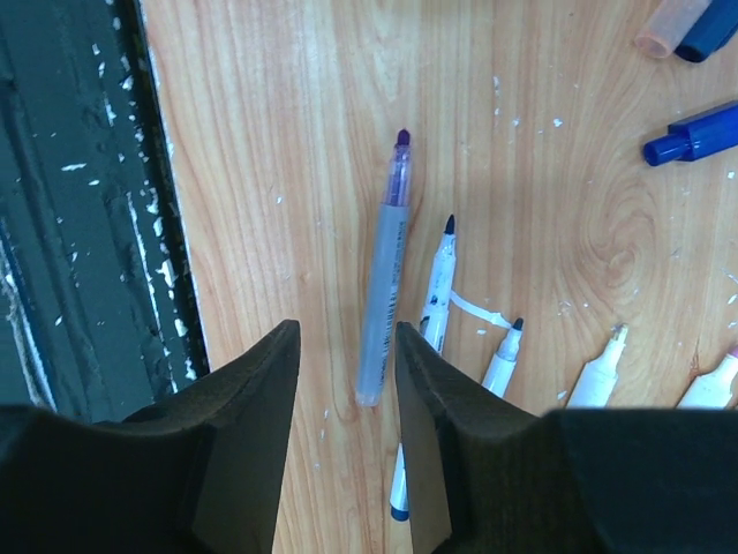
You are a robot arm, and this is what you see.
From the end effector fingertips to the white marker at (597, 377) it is 10.6 cm.
